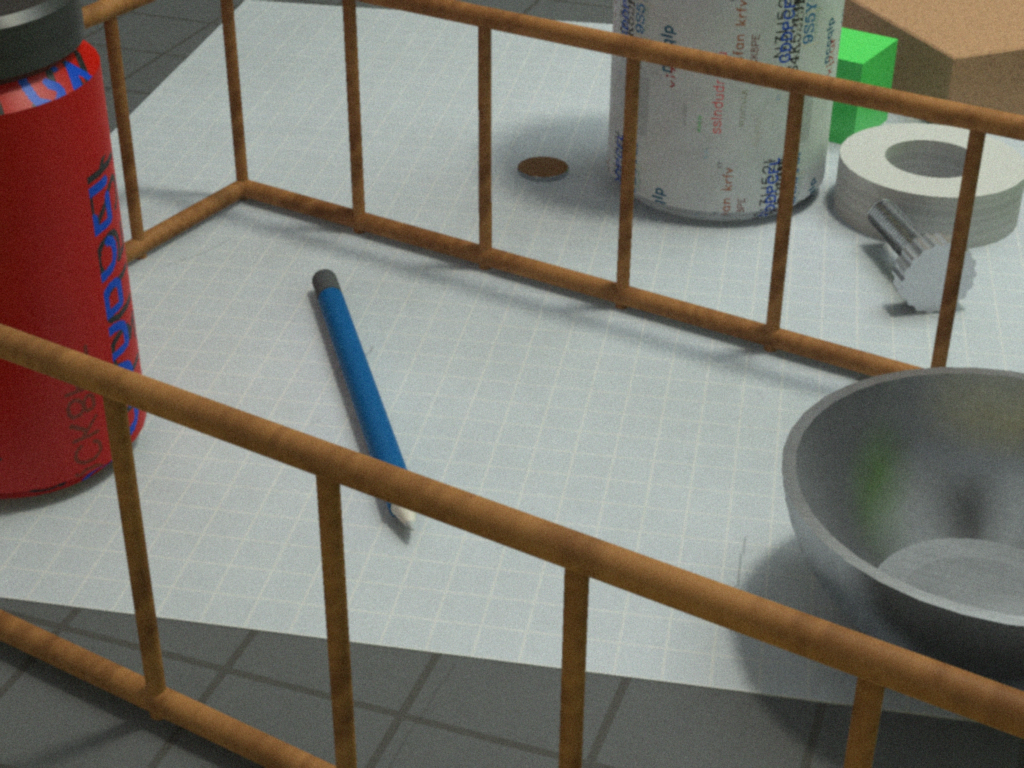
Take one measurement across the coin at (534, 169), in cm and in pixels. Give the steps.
Actual size ≈ 1.8 cm
Edge pixels: (517, 169), (568, 169)
Size in the image = 568 − 517 = 51 px
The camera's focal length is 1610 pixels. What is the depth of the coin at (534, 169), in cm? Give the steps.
Depth = focal length × actual size ÷ size in the image = 1610 × 1.8 ÷ 51 = 56.8 cm
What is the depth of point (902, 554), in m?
0.386
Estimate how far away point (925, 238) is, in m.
0.489
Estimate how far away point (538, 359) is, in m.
0.471
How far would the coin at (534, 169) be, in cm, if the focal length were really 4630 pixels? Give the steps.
Depth = focal length × actual size ÷ size in the image = 4630 × 1.8 ÷ 51 = 163.4 cm
